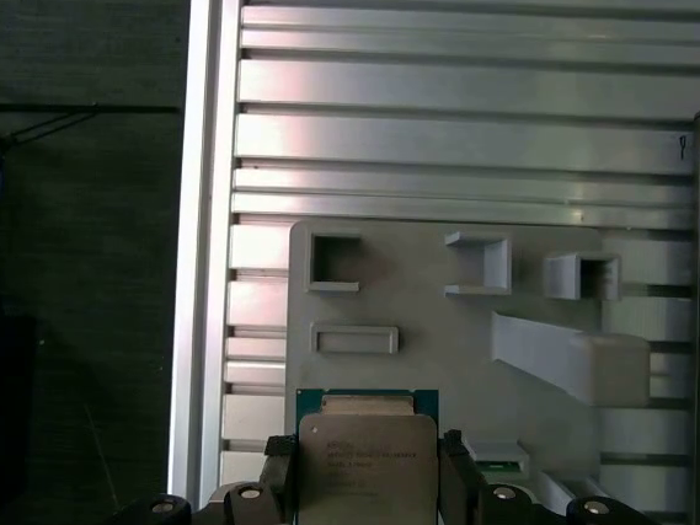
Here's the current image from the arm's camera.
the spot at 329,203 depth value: 34.8 centimetres
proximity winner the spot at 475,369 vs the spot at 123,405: The spot at 475,369
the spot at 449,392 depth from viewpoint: 33.7 centimetres
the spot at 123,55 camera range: 121.8 centimetres
